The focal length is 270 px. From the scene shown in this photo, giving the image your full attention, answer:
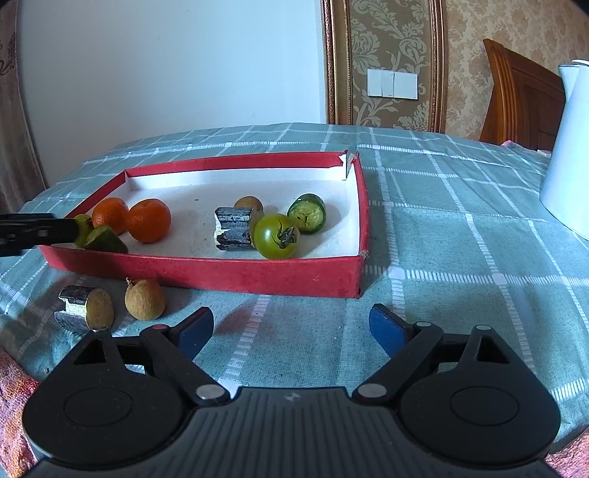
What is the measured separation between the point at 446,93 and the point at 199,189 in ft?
2.956

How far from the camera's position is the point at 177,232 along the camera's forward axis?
24.8 cm

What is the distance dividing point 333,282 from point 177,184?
0.268 metres

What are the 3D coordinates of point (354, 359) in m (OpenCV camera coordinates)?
(0.034, 0.062, 0.137)

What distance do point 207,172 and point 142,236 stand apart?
135 mm

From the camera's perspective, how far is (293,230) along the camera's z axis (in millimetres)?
189

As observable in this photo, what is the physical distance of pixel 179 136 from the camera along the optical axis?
616mm

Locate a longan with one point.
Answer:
(250, 204)

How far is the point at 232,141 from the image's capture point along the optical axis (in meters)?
0.508

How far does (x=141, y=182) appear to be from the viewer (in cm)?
34.2

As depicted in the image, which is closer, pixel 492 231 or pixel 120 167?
pixel 492 231

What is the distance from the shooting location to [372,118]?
0.771 meters

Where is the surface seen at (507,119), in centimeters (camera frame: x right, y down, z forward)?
(75.6, -44.1, 66.6)

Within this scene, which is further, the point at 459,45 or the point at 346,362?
the point at 459,45

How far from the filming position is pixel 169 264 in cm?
16.7

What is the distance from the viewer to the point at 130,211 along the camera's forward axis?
8.81 inches

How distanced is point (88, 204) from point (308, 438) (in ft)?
1.167

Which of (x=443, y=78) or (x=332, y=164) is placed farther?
(x=443, y=78)
